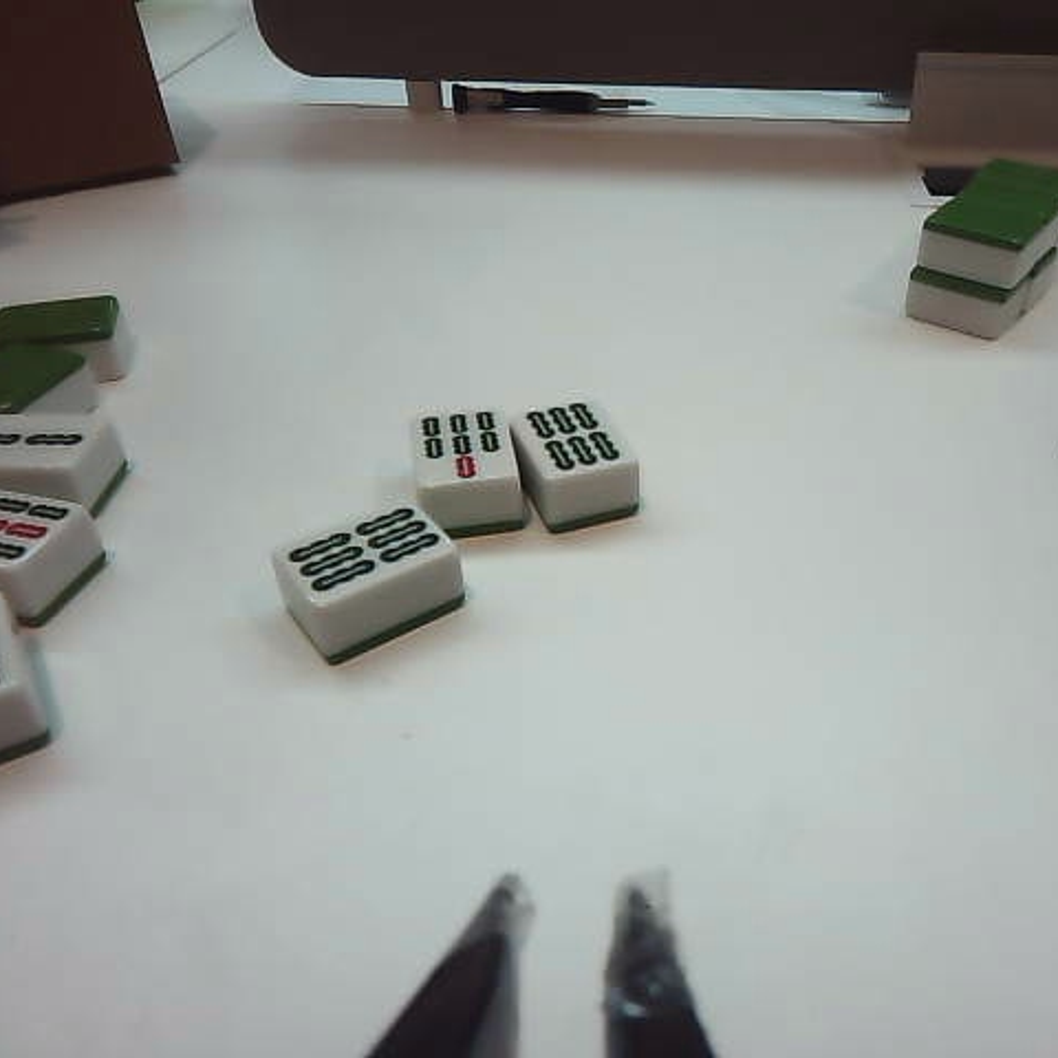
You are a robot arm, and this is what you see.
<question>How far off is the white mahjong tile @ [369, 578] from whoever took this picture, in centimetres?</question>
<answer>27.7 cm</answer>
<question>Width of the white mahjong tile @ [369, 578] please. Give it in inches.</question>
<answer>1.8 in</answer>
